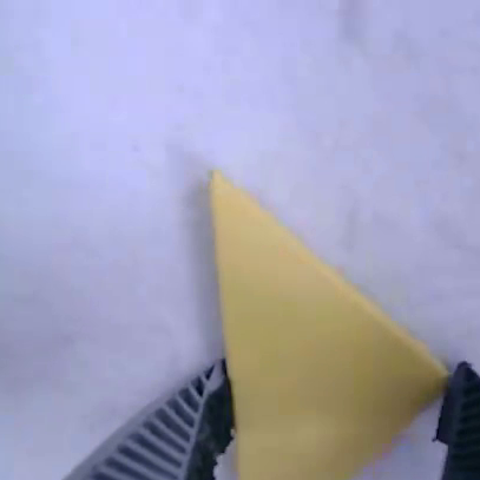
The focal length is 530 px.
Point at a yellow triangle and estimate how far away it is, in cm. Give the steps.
Position in the image: (329, 377)
Opposite edges: (229, 367), (425, 347)
Size in the image = √((425 − 229)² + (367 − 347)²) = 197 px
Physical size ≈ 4.3 cm
Distance from the camera = focal length × physical size / size in the image = 530 × 4.3 / 197 = 11.6 cm
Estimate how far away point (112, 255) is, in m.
0.116
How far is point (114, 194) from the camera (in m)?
0.112
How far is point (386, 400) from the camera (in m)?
0.119
